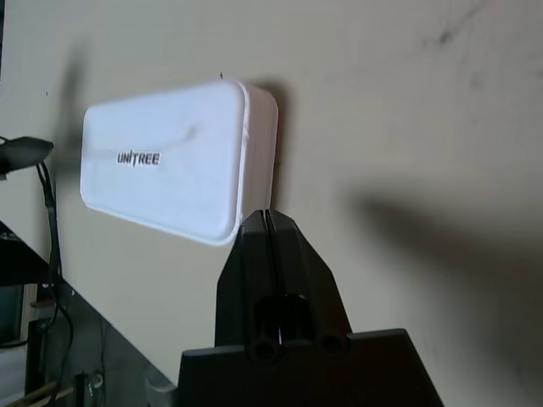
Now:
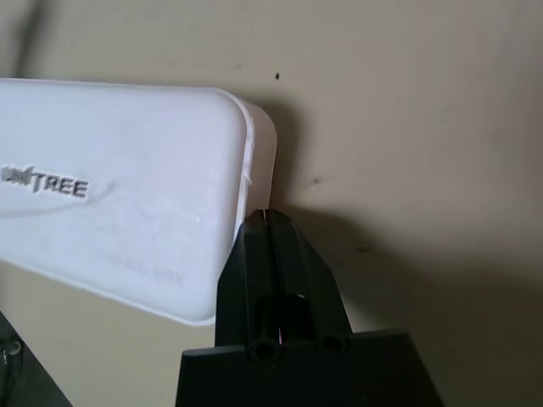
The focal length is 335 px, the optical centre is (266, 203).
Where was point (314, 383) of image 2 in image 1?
on the gripper
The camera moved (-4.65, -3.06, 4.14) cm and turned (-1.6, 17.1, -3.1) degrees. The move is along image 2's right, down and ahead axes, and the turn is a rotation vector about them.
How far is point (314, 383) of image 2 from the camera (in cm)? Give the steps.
In image 1: it moves with the camera, so can't triangulate
Depth ≈ 6.2 cm
